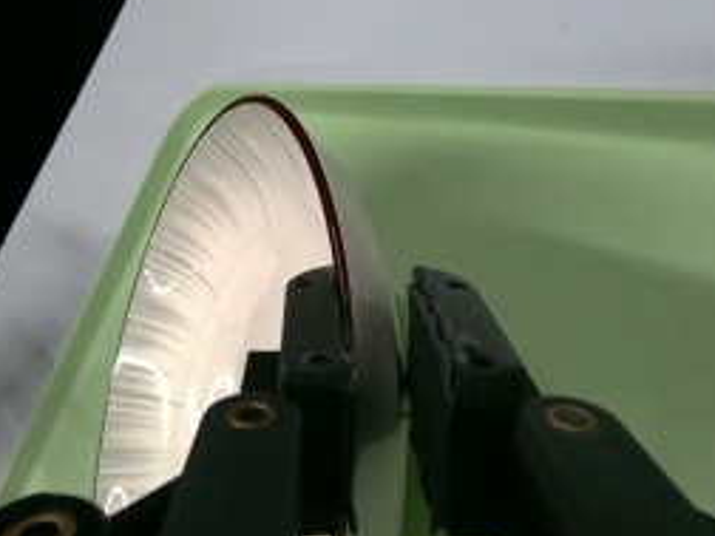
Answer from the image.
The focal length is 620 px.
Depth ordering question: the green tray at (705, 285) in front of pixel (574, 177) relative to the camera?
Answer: yes
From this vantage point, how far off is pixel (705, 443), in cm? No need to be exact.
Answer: about 13 centimeters
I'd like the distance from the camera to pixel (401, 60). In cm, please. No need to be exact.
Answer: about 24 centimeters
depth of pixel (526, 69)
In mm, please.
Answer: about 200 millimeters
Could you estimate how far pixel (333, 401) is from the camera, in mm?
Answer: about 74 millimeters
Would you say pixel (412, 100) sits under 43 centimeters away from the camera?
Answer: yes
